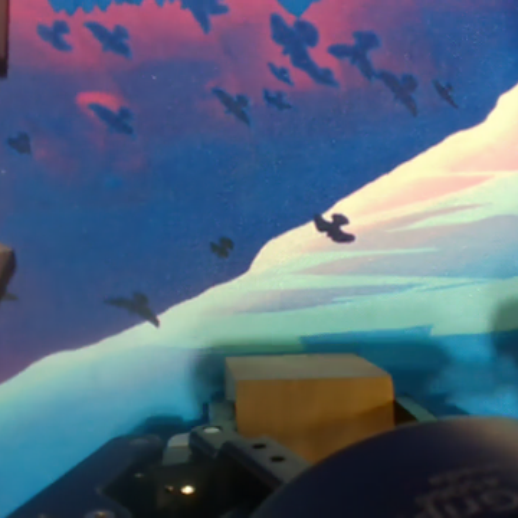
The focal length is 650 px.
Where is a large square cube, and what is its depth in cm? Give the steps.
Position in the image: (314, 400)
Endpoints: (236, 407), (393, 407)
Apparent size = 393 − 236 = 157 px
Real size ≈ 4.2 cm
Depth = focal length × real size ÷ apparent size = 650 × 4.2 ÷ 157 = 17.4 cm
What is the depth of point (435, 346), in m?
0.247
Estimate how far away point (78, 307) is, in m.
0.240
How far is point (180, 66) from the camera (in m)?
0.235
